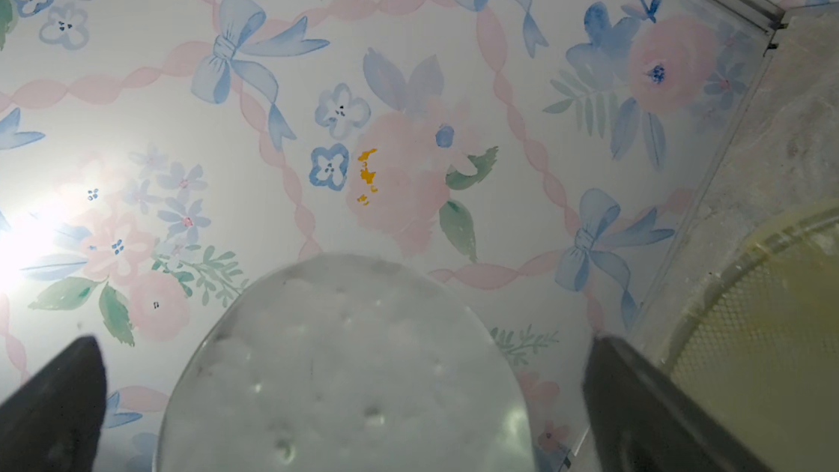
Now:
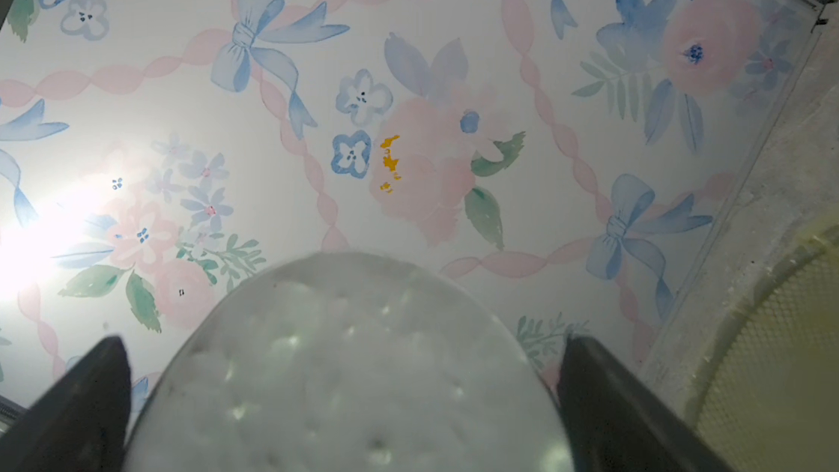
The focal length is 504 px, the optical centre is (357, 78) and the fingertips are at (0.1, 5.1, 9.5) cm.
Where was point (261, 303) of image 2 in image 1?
[271, 298]
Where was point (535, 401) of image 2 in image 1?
[499, 373]
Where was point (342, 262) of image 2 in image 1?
[339, 263]
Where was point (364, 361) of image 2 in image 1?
[361, 345]
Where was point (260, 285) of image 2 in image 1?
[270, 283]
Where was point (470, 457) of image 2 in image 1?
[448, 419]
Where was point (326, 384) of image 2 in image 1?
[329, 364]
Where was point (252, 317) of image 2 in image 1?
[264, 310]
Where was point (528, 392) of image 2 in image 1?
[493, 366]
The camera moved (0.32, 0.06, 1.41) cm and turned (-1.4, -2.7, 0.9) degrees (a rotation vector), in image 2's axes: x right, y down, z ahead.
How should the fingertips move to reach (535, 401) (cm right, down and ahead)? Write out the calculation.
Same point in image 1: (499, 373)
Lens distortion: small
With the camera's turn undone = (499, 373) rotated by (1.4, 2.7, -0.9) degrees = (527, 358)
Shift in y = 358 - 401 = -43 px
Pixels from centre = 358 - 78 = 280 px
Depth = (focal length * move down - pixels from centre * move ahead) / shift = (504 * 0.06 - 280 * 1.41) / (-43) = (30.24 - 394.8) / (-43) = -364.56 / (-43) = 8.5 cm
Right of the camera ~ 3.0 cm
Down from the camera ~ 5.1 cm
From the fingertips = (right, down, depth) - fingertips = (3.0, 5.1, 8.5) - (0.1, 5.1, 9.5) = (2.9, 0.0, -1.0) cm
Would the fingertips close on that exact spot? maybe
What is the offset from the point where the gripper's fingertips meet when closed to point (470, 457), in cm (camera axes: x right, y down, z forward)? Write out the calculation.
Same point in image 1: (448, 419)
Lens distortion: small
With the camera's turn undone = (448, 419) rotated by (1.4, 2.7, -0.9) degrees = (476, 403)
Shift in y = 403 - 457 = -54 px
Pixels from centre = 403 - 78 = 325 px
Depth = (focal length * move down - pixels from centre * move ahead) / shift = (504 * 0.06 - 325 * 1.41) / (-54) = (30.24 - 458.25) / (-54) = -428.01 / (-54) = 7.9 cm
Right of the camera ~ 1.8 cm
Down from the camera ~ 5.6 cm
From the fingertips = (right, down, depth) - fingertips = (1.8, 5.6, 7.9) - (0.1, 5.1, 9.5) = (1.7, 0.5, -1.6) cm
Would the fingertips close on that exact spot? yes
